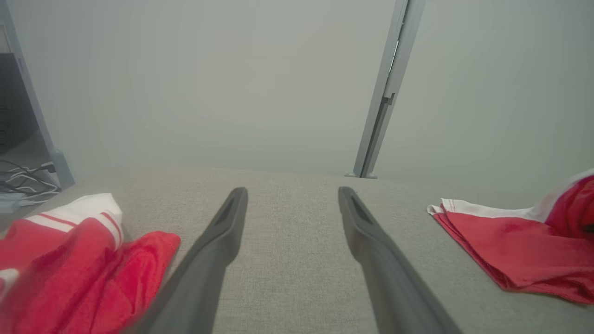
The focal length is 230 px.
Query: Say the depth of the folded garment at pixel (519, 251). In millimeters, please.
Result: Around 251 mm
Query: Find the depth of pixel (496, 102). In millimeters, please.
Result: Around 656 mm
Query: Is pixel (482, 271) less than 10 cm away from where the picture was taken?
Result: No
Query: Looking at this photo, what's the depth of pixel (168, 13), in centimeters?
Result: Around 51.6 cm
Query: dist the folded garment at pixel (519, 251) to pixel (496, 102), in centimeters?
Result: Around 61.1 cm
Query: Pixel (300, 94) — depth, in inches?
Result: Around 24.5 in
